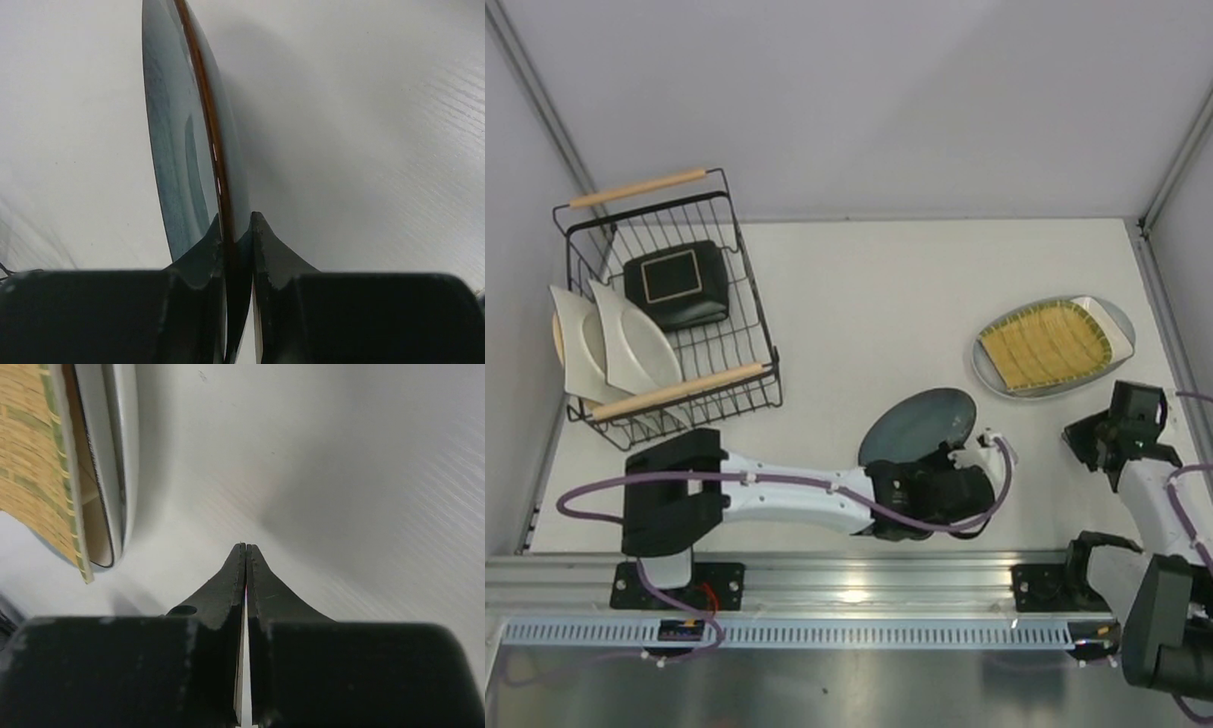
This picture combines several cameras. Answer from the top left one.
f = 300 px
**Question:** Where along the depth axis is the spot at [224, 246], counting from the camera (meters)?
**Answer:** Roughly 0.101 m from the viewpoint.

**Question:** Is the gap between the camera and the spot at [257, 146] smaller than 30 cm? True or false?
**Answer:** True.

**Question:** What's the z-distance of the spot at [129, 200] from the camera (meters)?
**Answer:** It's 0.298 m away.

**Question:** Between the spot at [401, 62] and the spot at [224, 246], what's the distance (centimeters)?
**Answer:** Roughly 15.9 cm in a straight line.

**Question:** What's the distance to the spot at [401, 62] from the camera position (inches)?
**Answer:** I'd estimate 7.0 in.

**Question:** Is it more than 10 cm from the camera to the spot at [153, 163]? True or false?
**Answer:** True.

